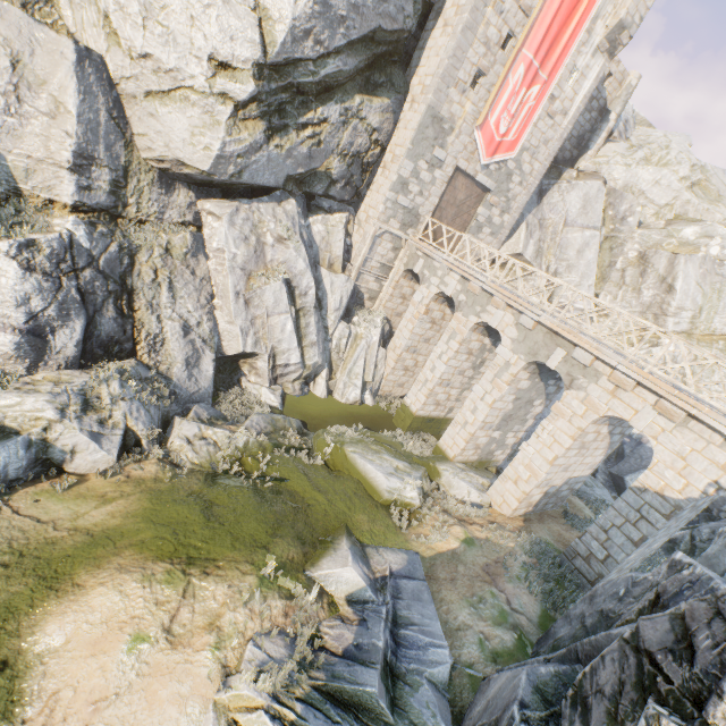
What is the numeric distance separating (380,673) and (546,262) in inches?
967

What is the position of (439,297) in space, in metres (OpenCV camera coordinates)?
(3.79, -3.23, 17.98)

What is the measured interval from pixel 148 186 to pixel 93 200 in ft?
6.93

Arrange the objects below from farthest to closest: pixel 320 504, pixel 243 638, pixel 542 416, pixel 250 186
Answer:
pixel 542 416 > pixel 250 186 > pixel 320 504 > pixel 243 638

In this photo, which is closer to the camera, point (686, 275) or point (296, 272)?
point (296, 272)

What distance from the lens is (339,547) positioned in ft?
30.8

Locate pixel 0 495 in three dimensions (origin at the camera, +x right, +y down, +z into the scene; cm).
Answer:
(-839, 306, 840)

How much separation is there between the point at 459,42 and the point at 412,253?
879cm

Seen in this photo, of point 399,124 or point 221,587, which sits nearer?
point 221,587

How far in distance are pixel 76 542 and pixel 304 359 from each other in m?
10.6

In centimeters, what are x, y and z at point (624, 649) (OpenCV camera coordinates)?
(351, 384, 487)

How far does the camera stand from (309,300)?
1652 cm

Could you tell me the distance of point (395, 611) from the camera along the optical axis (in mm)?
8539

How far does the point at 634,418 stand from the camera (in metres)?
10.5

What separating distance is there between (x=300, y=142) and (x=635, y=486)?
16.8 metres

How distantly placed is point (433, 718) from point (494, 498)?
25.9ft

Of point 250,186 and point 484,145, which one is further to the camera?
point 484,145

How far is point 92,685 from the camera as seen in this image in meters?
5.93

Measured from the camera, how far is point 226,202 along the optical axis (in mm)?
14633

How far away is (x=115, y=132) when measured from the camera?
40.3 feet

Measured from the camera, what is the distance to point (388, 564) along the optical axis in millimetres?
9719

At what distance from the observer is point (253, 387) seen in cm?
1595

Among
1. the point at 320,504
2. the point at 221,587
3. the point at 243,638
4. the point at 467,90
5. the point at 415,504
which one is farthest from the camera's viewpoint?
the point at 467,90
